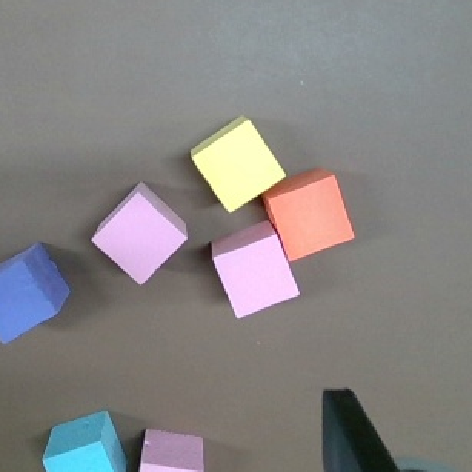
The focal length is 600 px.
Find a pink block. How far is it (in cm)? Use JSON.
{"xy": [251, 260], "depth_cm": 51.4}
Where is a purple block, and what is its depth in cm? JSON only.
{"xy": [25, 291], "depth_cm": 51.9}
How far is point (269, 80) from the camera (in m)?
0.55
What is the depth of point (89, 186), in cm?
56.8
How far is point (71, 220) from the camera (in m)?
0.57
